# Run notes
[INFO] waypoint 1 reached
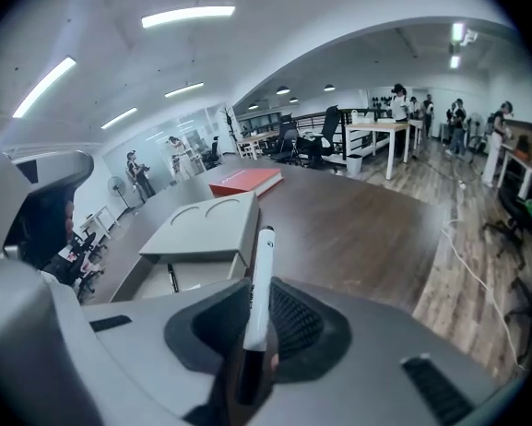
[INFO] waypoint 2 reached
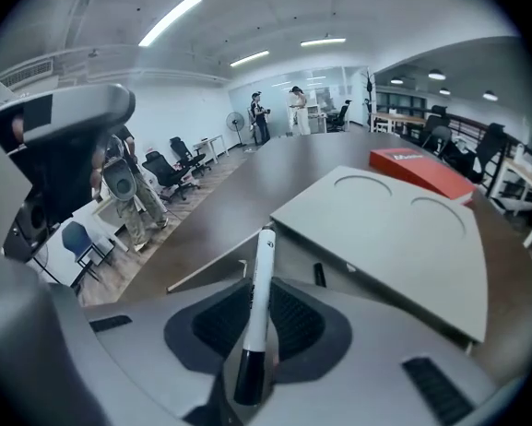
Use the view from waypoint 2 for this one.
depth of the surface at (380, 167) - 11.6 inches
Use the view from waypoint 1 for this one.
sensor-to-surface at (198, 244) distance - 7.9 inches
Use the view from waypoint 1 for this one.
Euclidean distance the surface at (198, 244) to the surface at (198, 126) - 220.5 inches
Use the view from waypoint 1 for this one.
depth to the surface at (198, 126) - 165.8 inches
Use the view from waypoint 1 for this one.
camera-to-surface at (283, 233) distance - 10.1 inches
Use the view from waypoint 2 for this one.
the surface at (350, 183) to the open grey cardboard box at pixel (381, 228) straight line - 3.4 inches
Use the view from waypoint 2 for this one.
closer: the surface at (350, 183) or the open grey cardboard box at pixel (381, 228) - the open grey cardboard box at pixel (381, 228)
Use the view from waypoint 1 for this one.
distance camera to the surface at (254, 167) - 27.6 inches
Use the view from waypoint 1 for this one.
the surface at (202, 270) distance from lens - 8.2 inches
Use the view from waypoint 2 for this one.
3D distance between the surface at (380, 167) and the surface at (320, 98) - 203.6 inches
